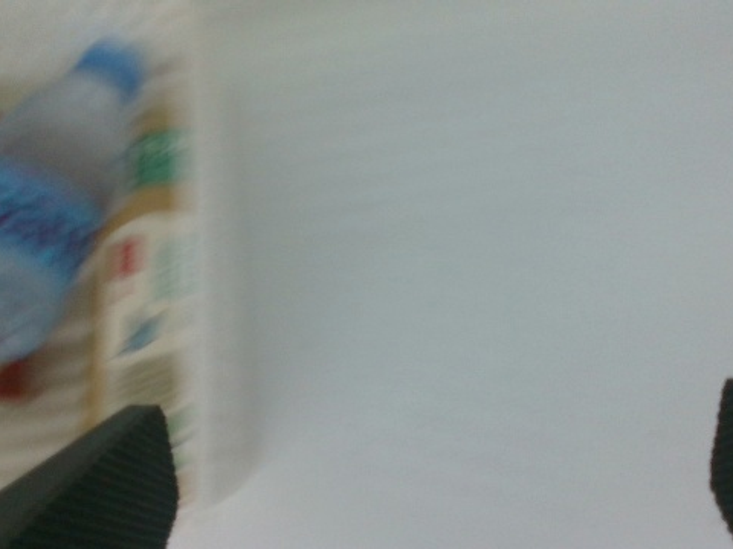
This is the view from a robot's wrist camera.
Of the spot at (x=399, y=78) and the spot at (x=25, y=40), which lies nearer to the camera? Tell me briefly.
The spot at (x=25, y=40) is closer to the camera.

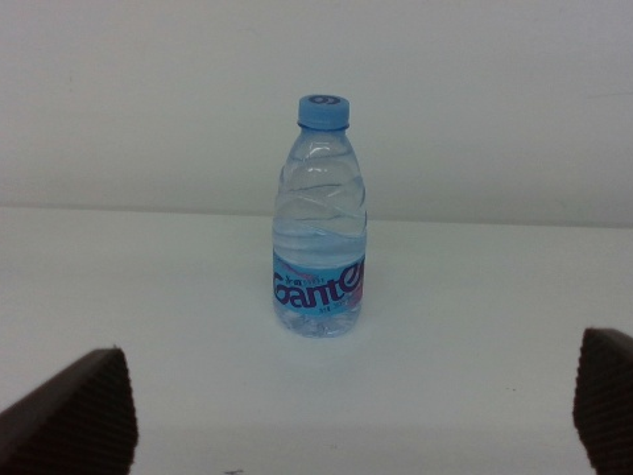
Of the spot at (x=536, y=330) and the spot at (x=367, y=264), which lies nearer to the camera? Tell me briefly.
The spot at (x=536, y=330) is closer to the camera.

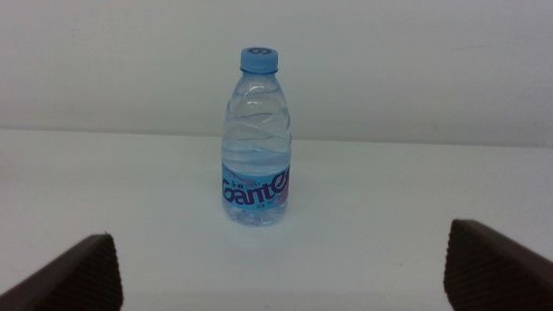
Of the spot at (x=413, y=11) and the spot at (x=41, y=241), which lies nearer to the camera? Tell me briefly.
The spot at (x=41, y=241) is closer to the camera.

